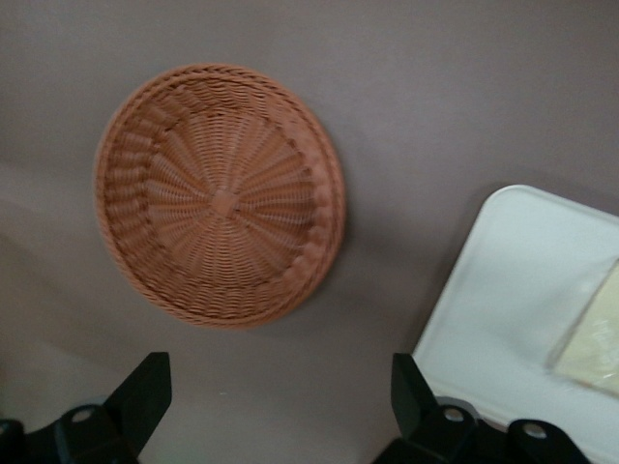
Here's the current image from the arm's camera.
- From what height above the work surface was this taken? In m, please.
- The camera is 0.44 m above the work surface.
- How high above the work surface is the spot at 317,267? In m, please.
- Measured up from the work surface, the spot at 317,267 is at 0.05 m.
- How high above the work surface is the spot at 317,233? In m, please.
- The spot at 317,233 is 0.03 m above the work surface.
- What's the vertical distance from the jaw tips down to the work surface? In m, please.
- The tool tip's height over the work surface is 0.29 m.
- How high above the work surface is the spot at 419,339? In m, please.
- Measured up from the work surface, the spot at 419,339 is at 0.00 m.
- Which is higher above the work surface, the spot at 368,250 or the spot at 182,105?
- Of the spot at 368,250 and the spot at 182,105, the spot at 182,105 is higher.
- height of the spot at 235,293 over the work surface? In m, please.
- Measured up from the work surface, the spot at 235,293 is at 0.02 m.
